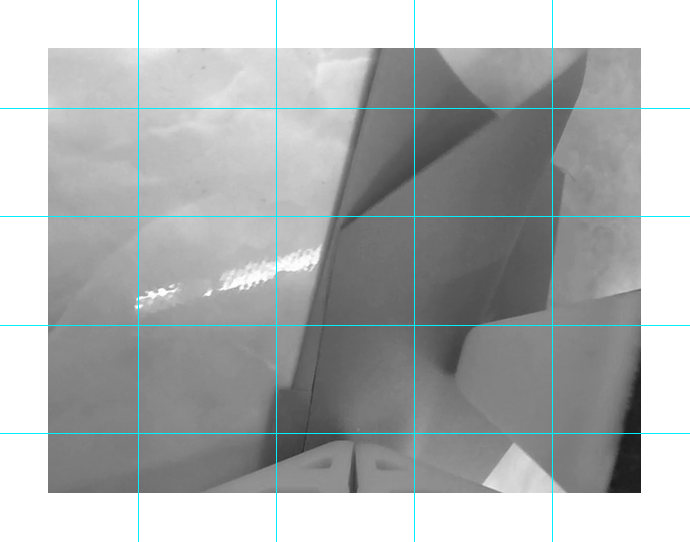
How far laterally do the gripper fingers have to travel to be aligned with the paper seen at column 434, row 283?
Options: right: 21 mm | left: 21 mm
right: 21 mm
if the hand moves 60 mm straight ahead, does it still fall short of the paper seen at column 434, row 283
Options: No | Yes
No
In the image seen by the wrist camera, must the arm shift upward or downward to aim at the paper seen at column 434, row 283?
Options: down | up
up
